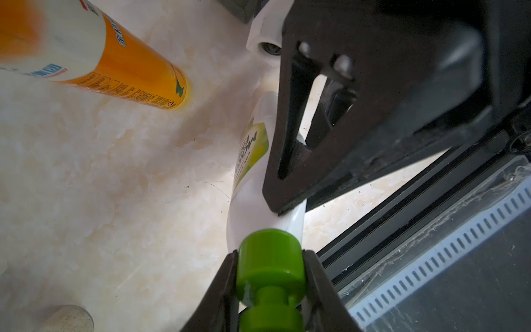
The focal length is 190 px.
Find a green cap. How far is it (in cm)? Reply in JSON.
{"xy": [270, 275], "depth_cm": 7.1}
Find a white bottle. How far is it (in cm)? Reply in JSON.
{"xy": [259, 139], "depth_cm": 14.0}
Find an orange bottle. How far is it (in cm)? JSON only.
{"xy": [63, 43], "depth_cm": 9.3}
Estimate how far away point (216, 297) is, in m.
0.064
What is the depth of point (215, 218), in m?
0.270
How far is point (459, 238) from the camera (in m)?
0.267
